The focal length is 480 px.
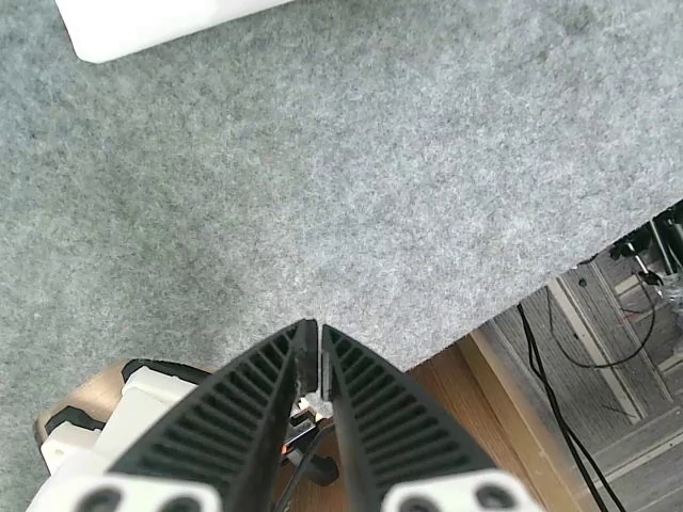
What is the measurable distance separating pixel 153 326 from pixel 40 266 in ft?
0.193

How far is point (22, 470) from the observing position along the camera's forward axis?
26.8cm

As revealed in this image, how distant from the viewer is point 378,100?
0.214 meters

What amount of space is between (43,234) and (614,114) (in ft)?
0.886

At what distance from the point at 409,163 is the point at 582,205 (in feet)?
0.293

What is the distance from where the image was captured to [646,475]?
1.290m

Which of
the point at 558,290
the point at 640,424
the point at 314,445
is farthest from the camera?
the point at 640,424

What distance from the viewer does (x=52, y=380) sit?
24.9cm

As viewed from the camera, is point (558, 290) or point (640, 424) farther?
point (640, 424)

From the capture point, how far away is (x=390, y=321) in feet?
0.825

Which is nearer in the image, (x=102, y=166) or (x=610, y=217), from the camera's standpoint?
(x=102, y=166)

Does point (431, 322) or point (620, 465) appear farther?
point (620, 465)

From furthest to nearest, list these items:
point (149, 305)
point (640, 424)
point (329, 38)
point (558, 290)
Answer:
point (640, 424), point (558, 290), point (149, 305), point (329, 38)

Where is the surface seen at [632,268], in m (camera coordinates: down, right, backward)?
(0.025, 0.614, -1.057)

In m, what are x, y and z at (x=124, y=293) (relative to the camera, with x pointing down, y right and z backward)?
(0.018, -0.111, -0.236)

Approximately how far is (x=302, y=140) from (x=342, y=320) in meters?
0.093

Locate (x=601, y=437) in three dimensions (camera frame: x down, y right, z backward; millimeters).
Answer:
(466, 642, -1241)

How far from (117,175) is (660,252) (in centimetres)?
103.7

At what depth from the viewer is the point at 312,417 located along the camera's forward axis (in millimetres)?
271

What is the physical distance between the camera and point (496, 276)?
0.248m

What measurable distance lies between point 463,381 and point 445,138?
0.251 meters

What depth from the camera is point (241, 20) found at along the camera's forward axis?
199 mm

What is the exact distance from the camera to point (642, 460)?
1.270m
